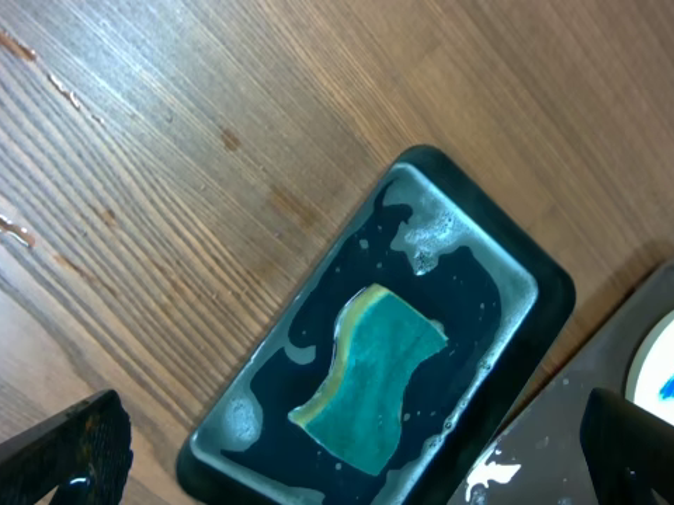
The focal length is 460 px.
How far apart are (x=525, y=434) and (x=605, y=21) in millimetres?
365

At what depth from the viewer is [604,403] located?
0.085 metres

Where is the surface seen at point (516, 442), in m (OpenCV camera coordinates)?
(0.154, 0.164, 0.383)

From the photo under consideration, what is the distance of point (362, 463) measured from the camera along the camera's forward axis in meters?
0.344

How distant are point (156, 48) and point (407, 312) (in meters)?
0.248

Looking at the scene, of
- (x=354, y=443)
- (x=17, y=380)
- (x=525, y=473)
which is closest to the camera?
(x=17, y=380)

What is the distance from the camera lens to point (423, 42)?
1.113 ft

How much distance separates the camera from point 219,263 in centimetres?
31.1

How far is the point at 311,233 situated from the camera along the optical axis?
0.326m

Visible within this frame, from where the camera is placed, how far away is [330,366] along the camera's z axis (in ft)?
1.088

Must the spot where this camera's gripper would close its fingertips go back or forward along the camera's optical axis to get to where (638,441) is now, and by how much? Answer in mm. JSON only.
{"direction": "back", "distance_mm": 22}

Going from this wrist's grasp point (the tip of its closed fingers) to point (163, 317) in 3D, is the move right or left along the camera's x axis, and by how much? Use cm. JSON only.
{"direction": "left", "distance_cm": 11.7}

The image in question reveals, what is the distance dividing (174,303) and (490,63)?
29.8 cm

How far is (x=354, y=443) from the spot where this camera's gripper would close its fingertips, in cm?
26.8

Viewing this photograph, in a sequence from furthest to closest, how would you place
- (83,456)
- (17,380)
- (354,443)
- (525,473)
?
(525,473) → (354,443) → (17,380) → (83,456)

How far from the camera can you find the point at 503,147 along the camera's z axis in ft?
1.192

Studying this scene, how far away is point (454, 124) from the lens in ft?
1.150

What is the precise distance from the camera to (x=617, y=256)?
0.402 m

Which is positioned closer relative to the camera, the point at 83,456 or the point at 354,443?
the point at 83,456

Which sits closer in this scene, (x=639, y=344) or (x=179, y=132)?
(x=179, y=132)

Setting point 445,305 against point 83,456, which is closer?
point 83,456

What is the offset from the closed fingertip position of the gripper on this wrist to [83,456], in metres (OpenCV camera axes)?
(-0.049, 0.003, -0.012)

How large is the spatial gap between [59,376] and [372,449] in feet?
0.722

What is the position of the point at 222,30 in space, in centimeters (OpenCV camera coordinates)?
(-7.5, -14.6, 30.1)

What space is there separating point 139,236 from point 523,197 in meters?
0.292

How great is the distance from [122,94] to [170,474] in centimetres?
25.1

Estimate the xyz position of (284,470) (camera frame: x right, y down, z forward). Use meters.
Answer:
(-0.038, 0.158, 0.329)
